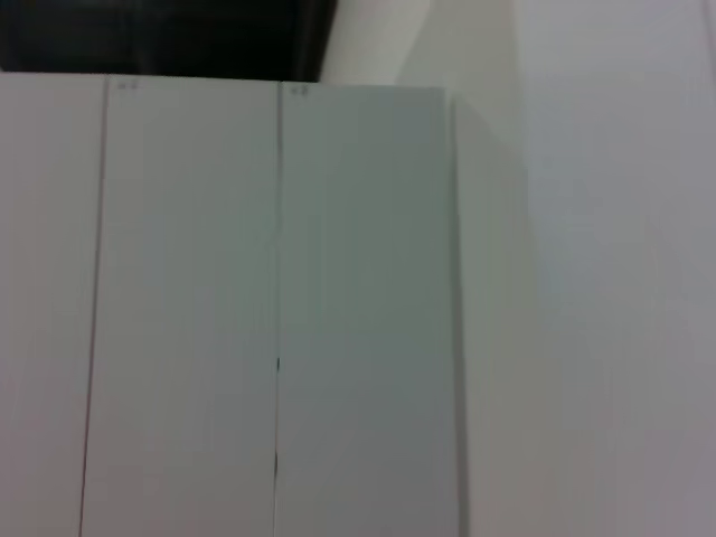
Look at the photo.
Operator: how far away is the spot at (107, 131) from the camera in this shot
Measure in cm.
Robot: 132.6 cm.
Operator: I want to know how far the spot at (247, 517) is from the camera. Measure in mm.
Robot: 1195 mm.
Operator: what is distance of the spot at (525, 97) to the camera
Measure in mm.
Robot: 1059 mm.
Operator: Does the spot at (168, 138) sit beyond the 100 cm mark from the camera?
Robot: Yes.
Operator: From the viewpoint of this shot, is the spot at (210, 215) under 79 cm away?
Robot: No.
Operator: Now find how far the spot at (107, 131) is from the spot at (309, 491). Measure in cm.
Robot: 78.5 cm.
